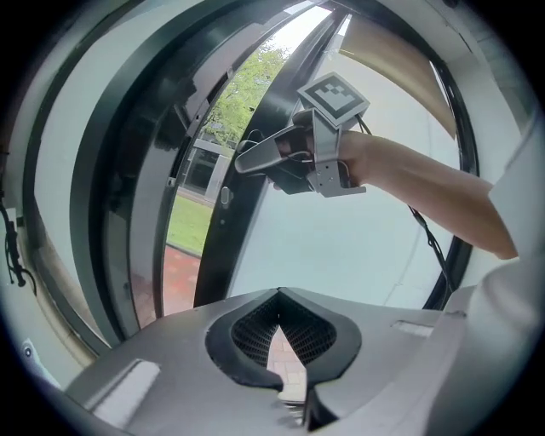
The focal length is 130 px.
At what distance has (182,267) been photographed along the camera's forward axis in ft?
4.293

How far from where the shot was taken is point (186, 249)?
1675mm

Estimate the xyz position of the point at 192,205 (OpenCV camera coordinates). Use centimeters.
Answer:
(-293.1, -46.4, 410.6)

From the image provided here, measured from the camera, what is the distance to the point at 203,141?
18.922 feet

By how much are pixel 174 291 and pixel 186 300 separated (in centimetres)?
15.4

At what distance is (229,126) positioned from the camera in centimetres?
291.2

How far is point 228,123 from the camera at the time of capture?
9.213ft

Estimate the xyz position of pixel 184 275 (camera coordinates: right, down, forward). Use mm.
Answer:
(-1018, 645, 1209)

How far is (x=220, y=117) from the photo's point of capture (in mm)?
2678

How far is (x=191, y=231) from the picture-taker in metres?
2.292

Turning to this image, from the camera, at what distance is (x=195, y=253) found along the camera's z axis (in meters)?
1.655

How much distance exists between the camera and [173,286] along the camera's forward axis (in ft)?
3.251

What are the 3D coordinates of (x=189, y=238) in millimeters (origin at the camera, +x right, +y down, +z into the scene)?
(-1484, 355, 1995)
